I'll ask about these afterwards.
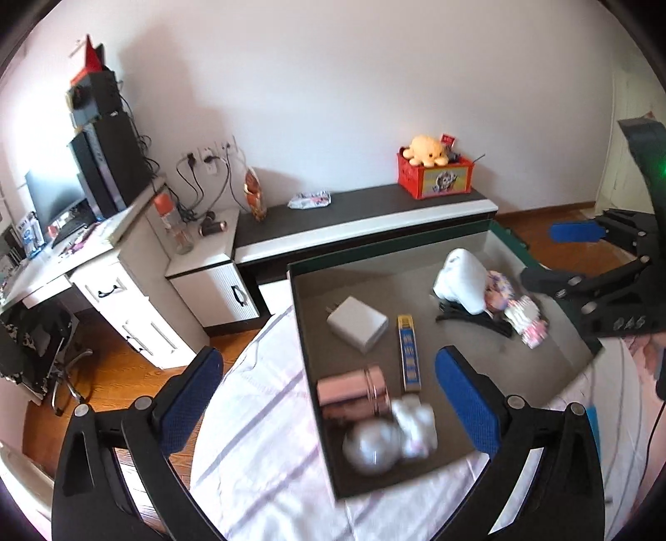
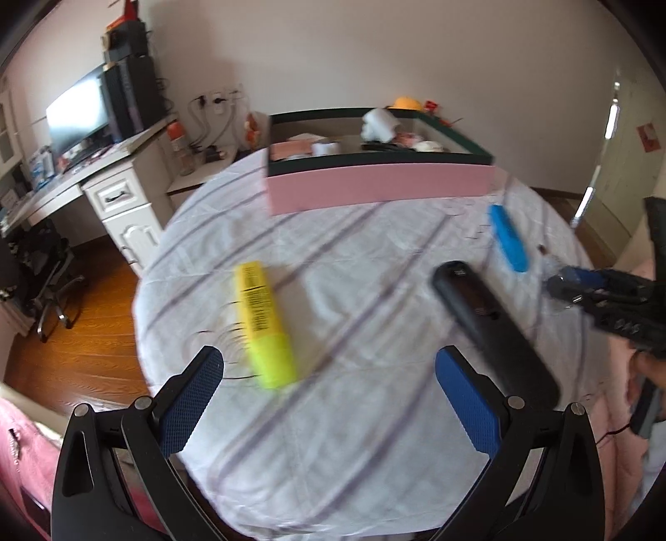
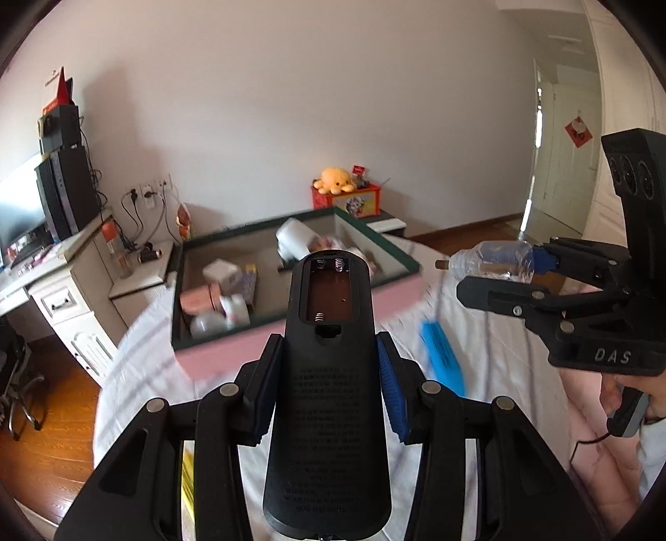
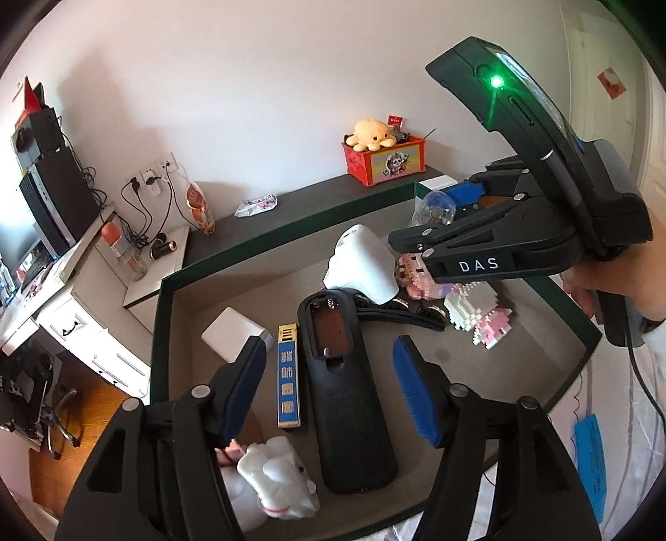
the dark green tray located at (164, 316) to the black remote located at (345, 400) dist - 162 mm
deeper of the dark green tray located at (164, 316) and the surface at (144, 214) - The surface at (144, 214)
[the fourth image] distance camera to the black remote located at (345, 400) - 146 mm
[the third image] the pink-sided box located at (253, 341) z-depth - 231 mm
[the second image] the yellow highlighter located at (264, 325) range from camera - 159 mm
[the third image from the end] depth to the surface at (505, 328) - 148 mm
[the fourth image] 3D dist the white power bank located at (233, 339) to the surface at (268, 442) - 91 mm
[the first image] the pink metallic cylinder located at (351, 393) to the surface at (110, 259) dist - 822 mm
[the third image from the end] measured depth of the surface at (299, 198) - 259 mm
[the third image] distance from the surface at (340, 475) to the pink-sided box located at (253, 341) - 180 mm
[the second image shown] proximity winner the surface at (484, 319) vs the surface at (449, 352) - The surface at (449, 352)
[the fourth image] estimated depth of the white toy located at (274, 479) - 89 mm
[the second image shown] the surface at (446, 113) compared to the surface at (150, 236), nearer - The surface at (150, 236)
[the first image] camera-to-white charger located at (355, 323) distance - 249 mm
